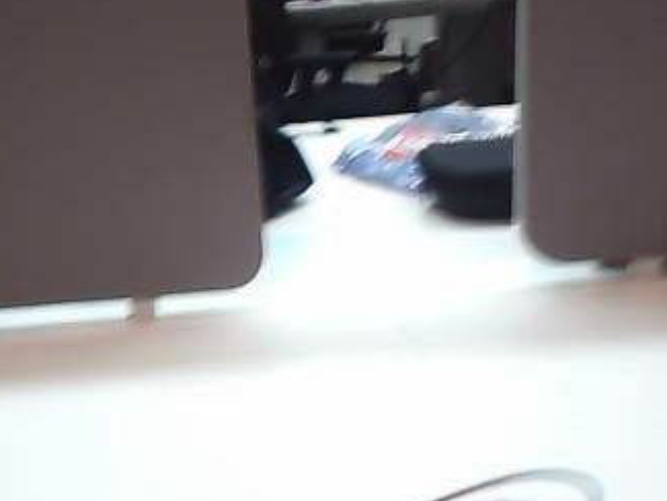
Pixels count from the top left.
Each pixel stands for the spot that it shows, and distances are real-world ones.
### Distance, point (x=60, y=405) to point (x=81, y=434)?
About 4.6 cm

### Distance, point (x=475, y=27) to point (x=44, y=499)?
About 478.2 cm

### Distance, point (x=354, y=391) to point (x=23, y=309)?
About 28.8 cm

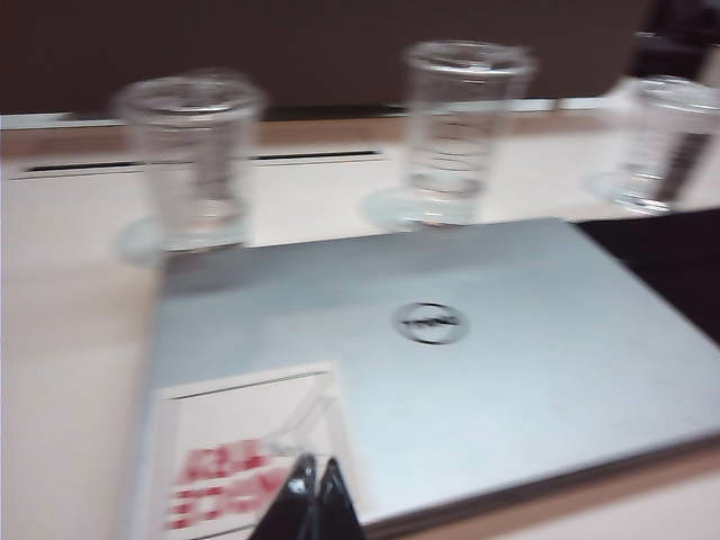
### Distance, point (x=524, y=197) to point (x=491, y=444)?
About 34.9 cm

### Distance, point (x=315, y=207) to point (x=250, y=437)?
About 29.0 cm

### Distance, point (x=198, y=296) to point (x=327, y=36)?
About 46.1 cm

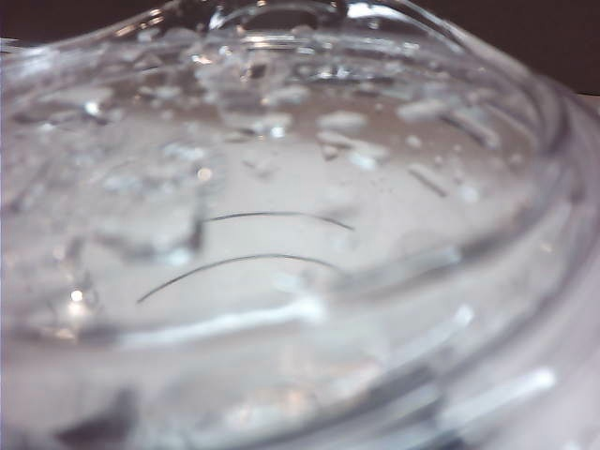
### Distance, point (x=502, y=17) to point (x=15, y=30)?
About 54.3 cm

### Distance, point (x=482, y=13) to point (x=58, y=14)?
About 43.9 cm

### Distance, point (x=89, y=32) to point (x=543, y=23)?
About 44.3 cm

